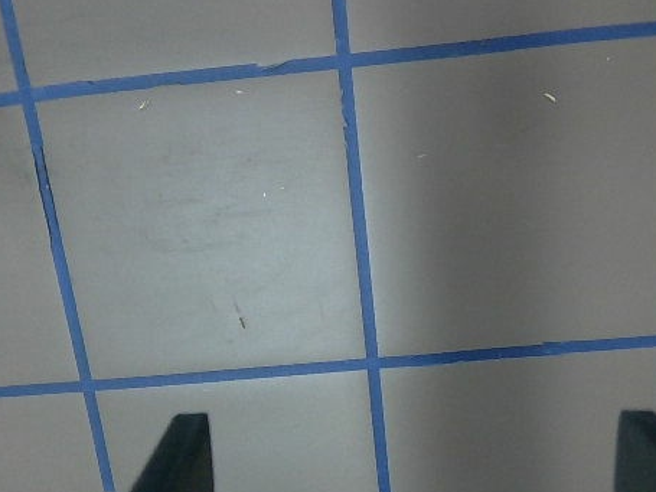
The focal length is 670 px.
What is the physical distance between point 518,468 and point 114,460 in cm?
33.6

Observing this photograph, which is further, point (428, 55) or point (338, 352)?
point (338, 352)

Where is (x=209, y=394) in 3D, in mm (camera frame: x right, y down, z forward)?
(-96, 121, 547)

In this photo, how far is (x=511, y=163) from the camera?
0.493 m

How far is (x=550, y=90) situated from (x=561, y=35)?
0.039 metres

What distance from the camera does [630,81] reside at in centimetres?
47.6

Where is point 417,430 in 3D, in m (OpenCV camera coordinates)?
(0.073, 0.151, 0.538)

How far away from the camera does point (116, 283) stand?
535 mm

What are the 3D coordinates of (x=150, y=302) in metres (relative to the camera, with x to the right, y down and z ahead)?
(-0.140, 0.045, 0.536)

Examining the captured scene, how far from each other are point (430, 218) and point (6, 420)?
38.8 centimetres

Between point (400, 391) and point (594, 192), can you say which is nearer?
point (594, 192)

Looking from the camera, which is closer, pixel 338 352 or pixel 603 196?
pixel 603 196

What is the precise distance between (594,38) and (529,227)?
0.143 m

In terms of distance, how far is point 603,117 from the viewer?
482mm

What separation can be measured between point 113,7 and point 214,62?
0.269ft

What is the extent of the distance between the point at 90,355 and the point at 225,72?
25.1cm

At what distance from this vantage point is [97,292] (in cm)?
53.7

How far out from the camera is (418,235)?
1.667 feet

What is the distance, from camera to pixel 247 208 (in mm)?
515

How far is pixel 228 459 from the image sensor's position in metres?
0.557

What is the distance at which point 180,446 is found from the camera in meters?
0.121
